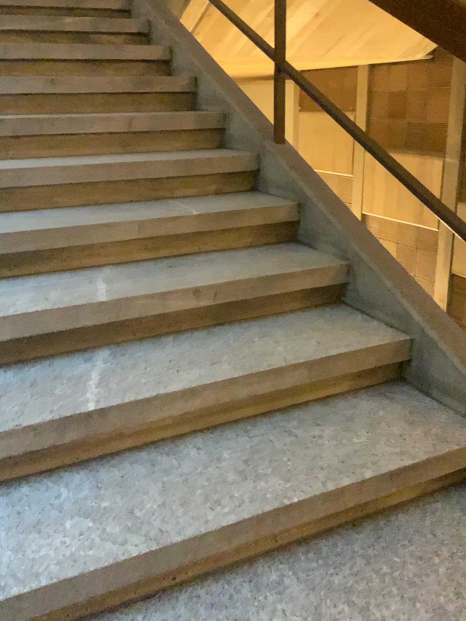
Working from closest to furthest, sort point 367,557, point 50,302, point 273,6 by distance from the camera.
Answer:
1. point 367,557
2. point 50,302
3. point 273,6

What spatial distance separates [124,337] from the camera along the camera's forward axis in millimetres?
1815

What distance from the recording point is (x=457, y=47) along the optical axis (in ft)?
5.03

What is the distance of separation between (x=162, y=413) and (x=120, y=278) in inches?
20.3

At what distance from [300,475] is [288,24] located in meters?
3.19

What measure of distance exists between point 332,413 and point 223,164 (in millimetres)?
1198

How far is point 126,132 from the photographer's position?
8.51 ft

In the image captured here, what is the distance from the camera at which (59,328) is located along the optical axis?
67.8 inches

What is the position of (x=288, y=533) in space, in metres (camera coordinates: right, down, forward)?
(0.13, 0.51, 1.44)

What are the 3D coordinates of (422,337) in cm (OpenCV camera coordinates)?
(55, 8, 181)

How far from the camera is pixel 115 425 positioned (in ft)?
4.96

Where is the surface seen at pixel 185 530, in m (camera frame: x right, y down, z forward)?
(-0.10, 0.45, 1.29)

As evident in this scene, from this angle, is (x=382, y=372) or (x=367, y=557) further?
(x=382, y=372)

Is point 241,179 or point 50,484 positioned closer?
point 50,484

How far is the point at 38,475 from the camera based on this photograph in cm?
147

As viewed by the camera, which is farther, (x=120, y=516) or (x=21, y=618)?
(x=120, y=516)

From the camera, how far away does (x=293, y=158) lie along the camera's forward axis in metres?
2.42

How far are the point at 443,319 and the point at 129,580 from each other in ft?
3.70

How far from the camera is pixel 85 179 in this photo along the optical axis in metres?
2.29

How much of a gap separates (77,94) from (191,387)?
5.64 feet

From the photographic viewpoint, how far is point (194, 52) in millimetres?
3053

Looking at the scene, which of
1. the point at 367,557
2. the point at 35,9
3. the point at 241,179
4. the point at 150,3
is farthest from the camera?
the point at 150,3

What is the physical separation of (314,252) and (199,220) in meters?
0.42
